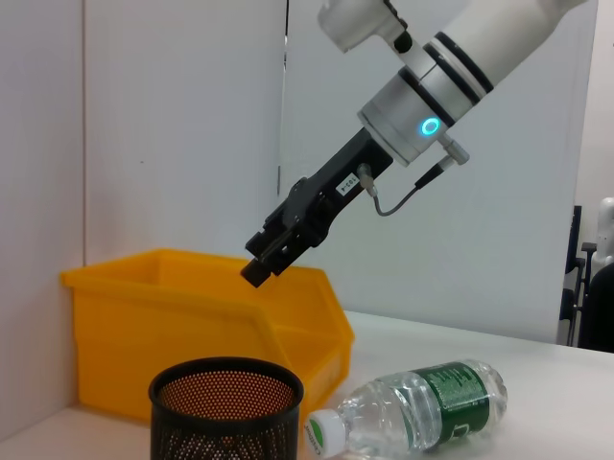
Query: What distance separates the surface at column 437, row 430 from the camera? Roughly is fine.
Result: 43cm
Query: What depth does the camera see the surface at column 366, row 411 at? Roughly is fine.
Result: 42cm
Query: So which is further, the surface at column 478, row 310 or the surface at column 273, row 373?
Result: The surface at column 478, row 310
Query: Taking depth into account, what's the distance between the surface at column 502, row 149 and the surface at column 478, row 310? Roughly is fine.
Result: 21cm
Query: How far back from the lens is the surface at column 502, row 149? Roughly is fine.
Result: 74cm
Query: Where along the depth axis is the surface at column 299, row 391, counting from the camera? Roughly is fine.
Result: 31cm
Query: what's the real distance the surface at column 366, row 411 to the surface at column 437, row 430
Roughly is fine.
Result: 6cm
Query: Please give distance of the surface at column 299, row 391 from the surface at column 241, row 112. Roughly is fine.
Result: 49cm
